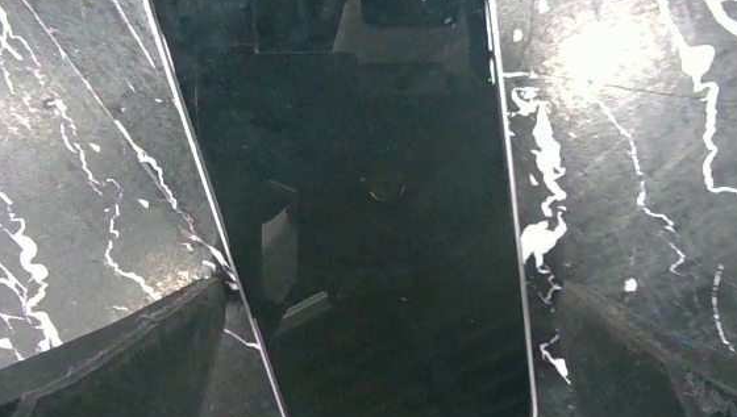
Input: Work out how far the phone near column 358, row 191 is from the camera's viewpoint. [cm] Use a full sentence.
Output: Along the camera's viewing axis, the phone near column 358, row 191 is 14.2 centimetres out.
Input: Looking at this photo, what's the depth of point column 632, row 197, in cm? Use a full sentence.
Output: The distance between the lens and point column 632, row 197 is 14.3 centimetres.
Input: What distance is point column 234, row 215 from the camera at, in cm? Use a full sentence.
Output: Relative to the camera, point column 234, row 215 sits at a depth of 14.2 centimetres.
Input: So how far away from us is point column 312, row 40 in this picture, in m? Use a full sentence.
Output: From the viewpoint of this photo, point column 312, row 40 is 0.129 metres away.
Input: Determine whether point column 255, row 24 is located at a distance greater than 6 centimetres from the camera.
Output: Yes.
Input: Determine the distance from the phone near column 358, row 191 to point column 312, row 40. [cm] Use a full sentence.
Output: The estimated distance from point column 312, row 40 to the phone near column 358, row 191 is 3.7 centimetres.
